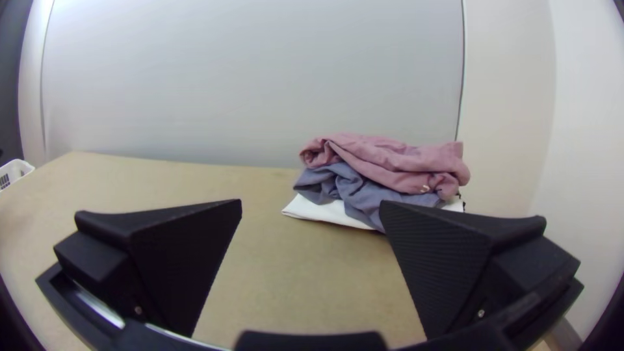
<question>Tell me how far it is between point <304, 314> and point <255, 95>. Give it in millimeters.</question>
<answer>Close to 514 millimeters.</answer>
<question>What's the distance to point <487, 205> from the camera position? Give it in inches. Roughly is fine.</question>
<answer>Around 31 inches.</answer>
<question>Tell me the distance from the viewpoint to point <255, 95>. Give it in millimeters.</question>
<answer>Its depth is about 566 millimeters.</answer>
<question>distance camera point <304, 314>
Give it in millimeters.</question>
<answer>179 millimeters, roughly.</answer>
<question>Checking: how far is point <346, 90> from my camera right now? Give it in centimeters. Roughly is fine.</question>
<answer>59 centimeters from the camera.</answer>
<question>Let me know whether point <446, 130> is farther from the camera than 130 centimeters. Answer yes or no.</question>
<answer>No</answer>
